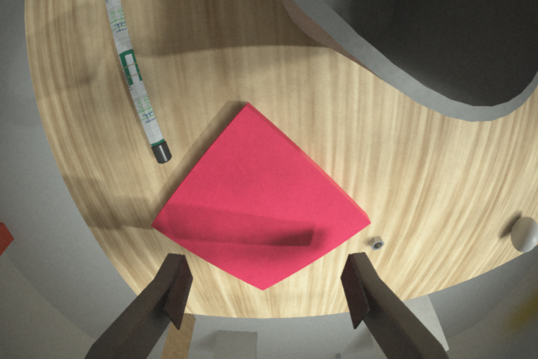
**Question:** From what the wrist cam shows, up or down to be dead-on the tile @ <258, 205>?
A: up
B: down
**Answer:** A

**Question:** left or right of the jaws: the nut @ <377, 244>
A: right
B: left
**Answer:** A

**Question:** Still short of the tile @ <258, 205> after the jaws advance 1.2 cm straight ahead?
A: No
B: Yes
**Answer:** B

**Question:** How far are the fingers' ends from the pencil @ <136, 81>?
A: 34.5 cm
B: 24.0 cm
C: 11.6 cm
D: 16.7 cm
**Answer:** C

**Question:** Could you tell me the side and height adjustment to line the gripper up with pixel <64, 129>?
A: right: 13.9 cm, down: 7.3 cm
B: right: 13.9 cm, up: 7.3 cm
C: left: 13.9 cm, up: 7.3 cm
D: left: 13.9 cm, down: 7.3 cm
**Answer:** C

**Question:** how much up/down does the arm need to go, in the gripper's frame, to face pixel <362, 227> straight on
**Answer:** Up: 0.7 cm.

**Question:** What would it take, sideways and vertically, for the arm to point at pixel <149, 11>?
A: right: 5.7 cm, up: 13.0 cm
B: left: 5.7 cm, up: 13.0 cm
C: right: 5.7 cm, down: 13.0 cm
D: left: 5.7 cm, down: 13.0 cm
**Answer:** B

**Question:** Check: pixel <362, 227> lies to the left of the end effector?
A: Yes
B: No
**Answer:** B

